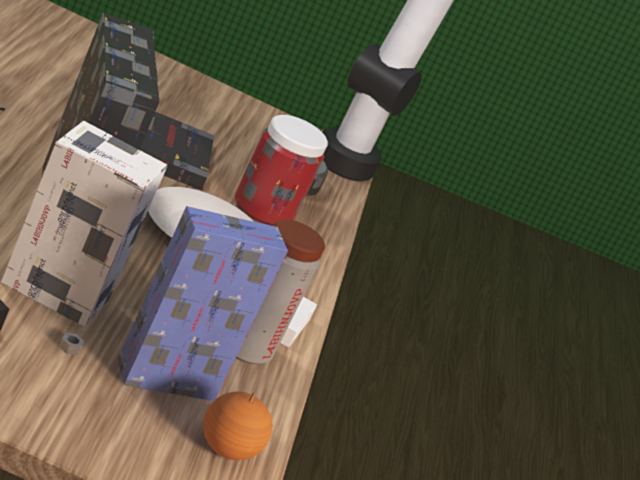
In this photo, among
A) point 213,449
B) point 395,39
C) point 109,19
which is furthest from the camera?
point 395,39

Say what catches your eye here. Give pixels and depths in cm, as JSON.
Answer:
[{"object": "box", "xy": [83, 222], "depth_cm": 146.4}]

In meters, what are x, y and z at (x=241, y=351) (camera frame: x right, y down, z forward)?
(-0.078, 0.111, 1.562)

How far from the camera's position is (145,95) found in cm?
152.1

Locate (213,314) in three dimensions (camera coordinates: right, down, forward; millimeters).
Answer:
(-98, 68, 1433)

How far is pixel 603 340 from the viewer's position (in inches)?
161.92

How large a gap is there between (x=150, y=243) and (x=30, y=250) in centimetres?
22.6

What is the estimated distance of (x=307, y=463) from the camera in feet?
10.095

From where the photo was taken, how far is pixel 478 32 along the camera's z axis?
4.293 meters

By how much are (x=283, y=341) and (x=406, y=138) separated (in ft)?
9.373

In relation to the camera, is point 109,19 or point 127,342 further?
point 109,19

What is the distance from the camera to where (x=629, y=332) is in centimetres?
422.3

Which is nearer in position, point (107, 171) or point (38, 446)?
point (38, 446)

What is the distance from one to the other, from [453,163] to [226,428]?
10.311ft

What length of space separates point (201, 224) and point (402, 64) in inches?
26.78

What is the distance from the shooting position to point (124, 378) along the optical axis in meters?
1.455

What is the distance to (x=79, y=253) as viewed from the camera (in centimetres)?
147.8

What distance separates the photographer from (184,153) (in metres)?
1.874
